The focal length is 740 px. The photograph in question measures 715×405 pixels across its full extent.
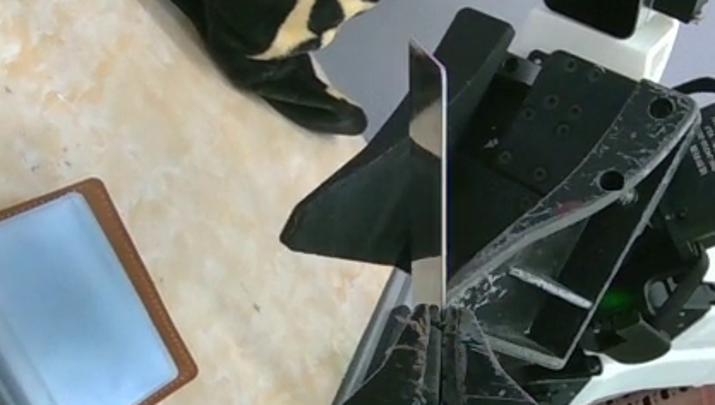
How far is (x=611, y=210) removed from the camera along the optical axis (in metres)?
0.245

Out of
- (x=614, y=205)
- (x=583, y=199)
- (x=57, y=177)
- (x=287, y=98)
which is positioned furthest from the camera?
(x=287, y=98)

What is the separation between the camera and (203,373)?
406mm

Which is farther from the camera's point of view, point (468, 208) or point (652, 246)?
point (652, 246)

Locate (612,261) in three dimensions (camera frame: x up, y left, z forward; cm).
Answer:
(-2.0, -8.6, 24.2)

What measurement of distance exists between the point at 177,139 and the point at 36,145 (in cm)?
10.5

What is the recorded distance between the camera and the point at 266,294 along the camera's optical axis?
486mm

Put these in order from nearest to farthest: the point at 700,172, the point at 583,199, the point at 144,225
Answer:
the point at 583,199, the point at 700,172, the point at 144,225

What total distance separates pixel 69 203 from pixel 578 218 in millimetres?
222

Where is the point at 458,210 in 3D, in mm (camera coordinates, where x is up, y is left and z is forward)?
(-3, -36, 258)

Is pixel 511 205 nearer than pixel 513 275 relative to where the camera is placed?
No

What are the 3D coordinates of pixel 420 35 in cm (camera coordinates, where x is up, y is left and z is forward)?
(16.4, -6.4, 73.2)

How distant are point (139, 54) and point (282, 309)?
0.598 ft

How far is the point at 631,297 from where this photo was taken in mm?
355

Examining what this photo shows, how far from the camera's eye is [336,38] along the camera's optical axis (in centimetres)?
75.4

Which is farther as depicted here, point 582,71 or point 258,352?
point 258,352

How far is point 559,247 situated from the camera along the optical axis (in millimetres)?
240

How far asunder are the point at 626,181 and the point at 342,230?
0.090 metres

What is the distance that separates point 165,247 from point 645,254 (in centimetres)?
25.7

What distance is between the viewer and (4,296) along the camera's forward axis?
30.7 centimetres

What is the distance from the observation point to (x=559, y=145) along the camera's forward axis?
0.252 meters

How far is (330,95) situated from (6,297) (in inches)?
13.32

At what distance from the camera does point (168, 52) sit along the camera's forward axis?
0.502 m
